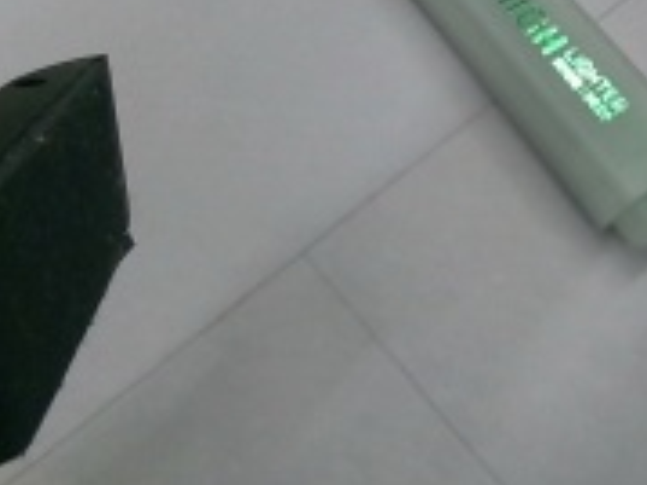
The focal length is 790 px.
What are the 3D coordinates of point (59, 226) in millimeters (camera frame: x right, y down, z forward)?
(-29, -2, 89)

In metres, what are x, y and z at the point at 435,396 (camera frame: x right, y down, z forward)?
(0.020, 0.027, 0.142)

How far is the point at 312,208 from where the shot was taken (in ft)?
0.505

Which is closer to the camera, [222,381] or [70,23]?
[222,381]

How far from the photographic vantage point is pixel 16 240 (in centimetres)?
8.0

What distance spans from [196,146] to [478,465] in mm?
81

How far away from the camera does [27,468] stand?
0.458ft

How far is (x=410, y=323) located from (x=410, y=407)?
15mm

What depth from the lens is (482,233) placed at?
15.2cm

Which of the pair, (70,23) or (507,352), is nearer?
(507,352)

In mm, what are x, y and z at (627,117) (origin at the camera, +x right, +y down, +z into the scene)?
(56, -23, 141)

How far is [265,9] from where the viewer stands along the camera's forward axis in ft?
0.553

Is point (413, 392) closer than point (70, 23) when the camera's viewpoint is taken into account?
Yes

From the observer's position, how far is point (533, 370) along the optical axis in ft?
0.470

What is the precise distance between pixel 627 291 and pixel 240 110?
8.4 centimetres

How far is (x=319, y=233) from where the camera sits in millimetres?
152

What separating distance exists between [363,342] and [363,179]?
3.2 centimetres

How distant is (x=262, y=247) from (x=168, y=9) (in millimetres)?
59

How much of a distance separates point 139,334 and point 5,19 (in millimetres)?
77

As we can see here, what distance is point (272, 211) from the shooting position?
0.154 meters

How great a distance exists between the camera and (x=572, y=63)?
0.146m
